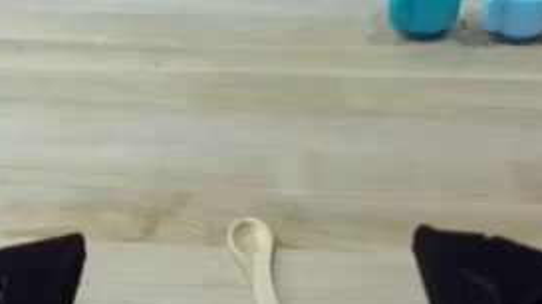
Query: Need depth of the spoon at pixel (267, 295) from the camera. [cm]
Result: 36.4 cm
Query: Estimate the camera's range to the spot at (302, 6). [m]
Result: 0.634 m
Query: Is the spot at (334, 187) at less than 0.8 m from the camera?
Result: yes
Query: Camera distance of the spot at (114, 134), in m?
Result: 0.483 m
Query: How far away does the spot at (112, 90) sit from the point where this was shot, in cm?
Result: 52.6 cm
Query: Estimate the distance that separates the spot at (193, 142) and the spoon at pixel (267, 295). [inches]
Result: 5.7 in
